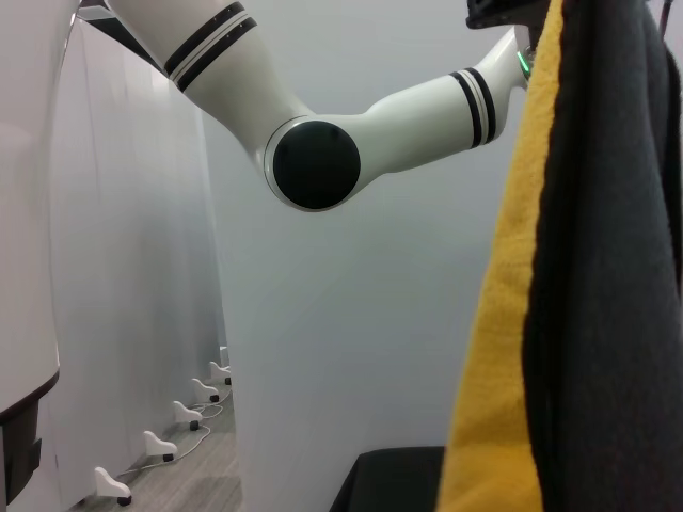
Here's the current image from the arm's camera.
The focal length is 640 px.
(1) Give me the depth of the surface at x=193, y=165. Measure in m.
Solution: 3.457 meters from the camera.
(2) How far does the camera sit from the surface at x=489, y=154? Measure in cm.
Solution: Roughly 70.9 centimeters from the viewpoint.
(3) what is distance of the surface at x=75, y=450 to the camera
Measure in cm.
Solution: 227.2 centimeters from the camera.
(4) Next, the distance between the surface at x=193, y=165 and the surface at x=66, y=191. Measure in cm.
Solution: It comes to 116.5 centimeters.
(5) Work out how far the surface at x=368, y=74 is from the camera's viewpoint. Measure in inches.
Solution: Close to 28.2 inches.
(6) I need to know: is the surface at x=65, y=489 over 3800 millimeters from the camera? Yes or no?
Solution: no
